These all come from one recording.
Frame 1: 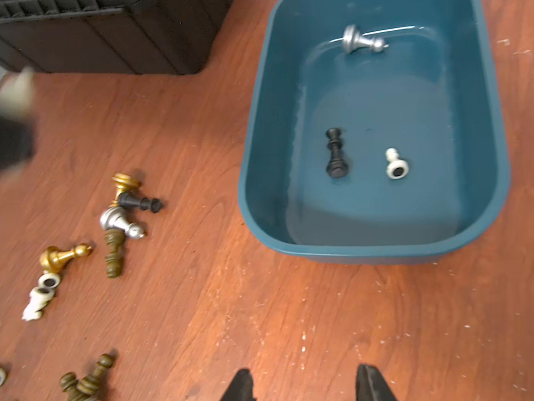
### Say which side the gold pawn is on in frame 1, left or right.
left

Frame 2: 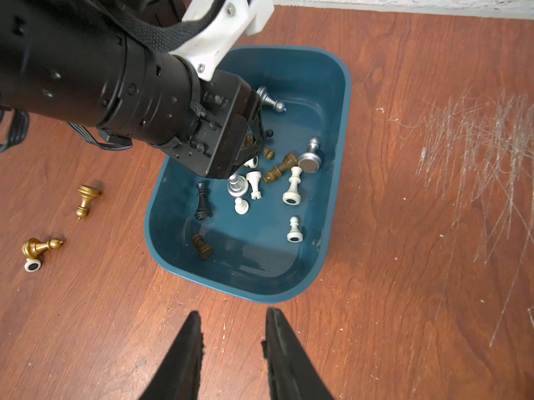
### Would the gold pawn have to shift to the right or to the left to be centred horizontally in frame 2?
right

